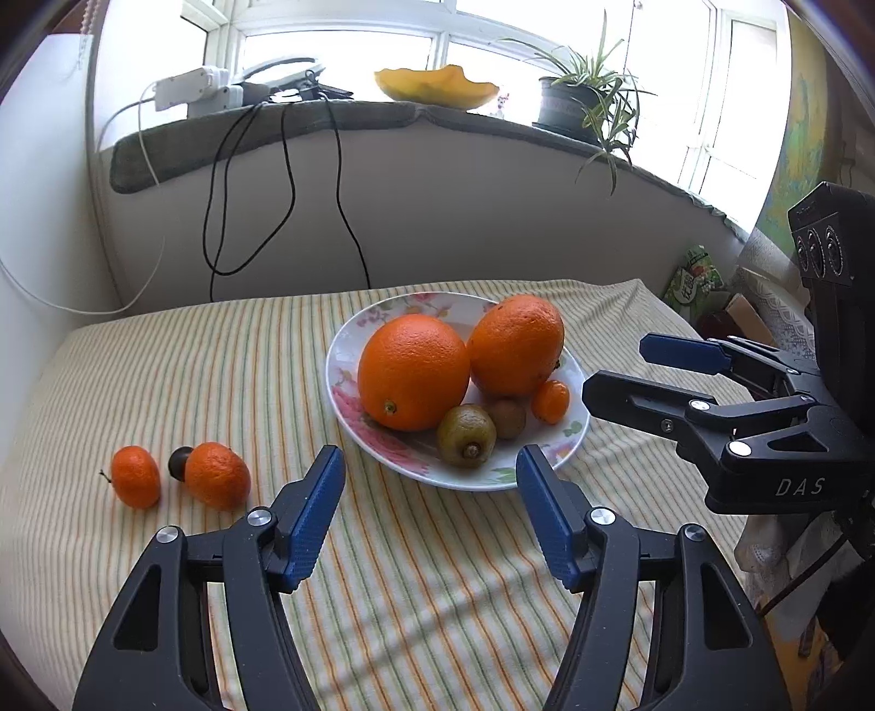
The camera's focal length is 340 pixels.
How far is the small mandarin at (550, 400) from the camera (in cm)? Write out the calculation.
Real span ≈ 2.7 cm
Opposite edges: (541, 421), (560, 381)
Span in the image = √((560 − 541)² + (421 − 381)²) = 44 px
Depth = focal length × real span ÷ span in the image = 340 × 2.7 ÷ 44 = 20.9 cm
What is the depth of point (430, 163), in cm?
38.5
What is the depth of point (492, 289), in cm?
36.3
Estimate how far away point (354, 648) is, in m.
0.109
